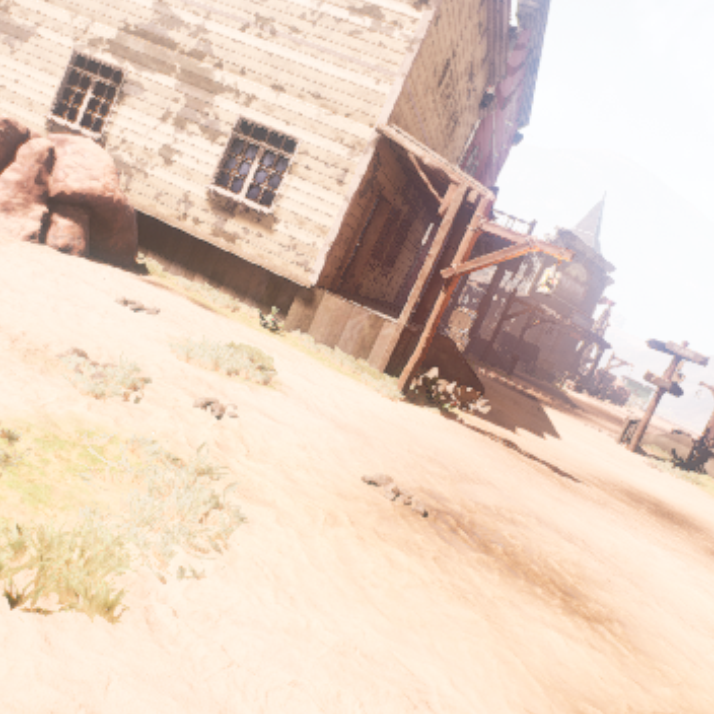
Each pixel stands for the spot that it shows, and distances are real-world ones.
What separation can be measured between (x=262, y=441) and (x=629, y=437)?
58.1 feet

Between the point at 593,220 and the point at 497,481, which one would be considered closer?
the point at 497,481

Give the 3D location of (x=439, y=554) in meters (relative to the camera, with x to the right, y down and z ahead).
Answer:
(0.57, 1.40, 4.81)

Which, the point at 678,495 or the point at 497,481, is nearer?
the point at 497,481

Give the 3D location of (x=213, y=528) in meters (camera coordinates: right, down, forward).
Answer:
(-0.74, 0.87, 3.34)

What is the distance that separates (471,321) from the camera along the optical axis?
77.4 feet

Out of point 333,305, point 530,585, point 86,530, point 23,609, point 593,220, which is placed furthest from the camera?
point 593,220

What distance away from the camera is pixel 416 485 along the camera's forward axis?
20.4ft

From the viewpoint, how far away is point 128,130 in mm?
12517

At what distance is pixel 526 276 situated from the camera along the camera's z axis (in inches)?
1621

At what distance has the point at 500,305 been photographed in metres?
42.0

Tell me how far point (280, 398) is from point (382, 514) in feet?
7.62

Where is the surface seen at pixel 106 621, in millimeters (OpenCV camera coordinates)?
(-977, 1018, 2530)

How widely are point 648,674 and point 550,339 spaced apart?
156 ft

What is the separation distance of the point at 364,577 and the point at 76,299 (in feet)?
16.4

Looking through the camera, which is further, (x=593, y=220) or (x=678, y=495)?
(x=593, y=220)

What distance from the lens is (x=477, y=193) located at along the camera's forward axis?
1114 centimetres

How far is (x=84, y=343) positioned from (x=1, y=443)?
254 cm

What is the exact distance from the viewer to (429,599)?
4.05 meters

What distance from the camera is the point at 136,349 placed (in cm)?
640

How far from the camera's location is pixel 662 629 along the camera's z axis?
17.8 feet

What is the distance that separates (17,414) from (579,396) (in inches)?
1411

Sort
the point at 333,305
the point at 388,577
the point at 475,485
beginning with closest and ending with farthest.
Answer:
the point at 388,577
the point at 475,485
the point at 333,305
